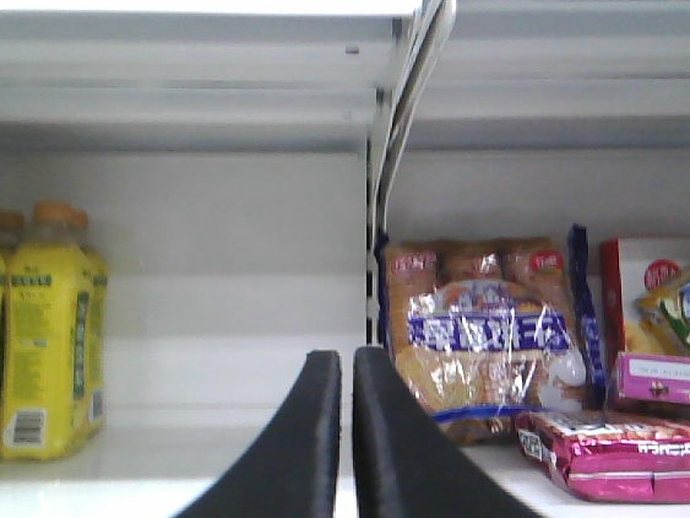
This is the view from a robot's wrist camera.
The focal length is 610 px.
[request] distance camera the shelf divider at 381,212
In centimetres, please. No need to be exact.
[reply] 60
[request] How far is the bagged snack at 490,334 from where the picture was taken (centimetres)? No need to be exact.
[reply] 54
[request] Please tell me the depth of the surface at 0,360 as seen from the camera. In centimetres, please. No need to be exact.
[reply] 49
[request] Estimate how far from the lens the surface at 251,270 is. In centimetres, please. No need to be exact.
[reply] 63
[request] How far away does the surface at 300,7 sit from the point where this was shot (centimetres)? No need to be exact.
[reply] 28
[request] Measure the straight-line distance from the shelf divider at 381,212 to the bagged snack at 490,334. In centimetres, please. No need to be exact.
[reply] 16
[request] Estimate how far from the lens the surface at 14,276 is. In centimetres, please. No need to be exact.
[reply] 49
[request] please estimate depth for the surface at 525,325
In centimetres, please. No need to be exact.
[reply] 54
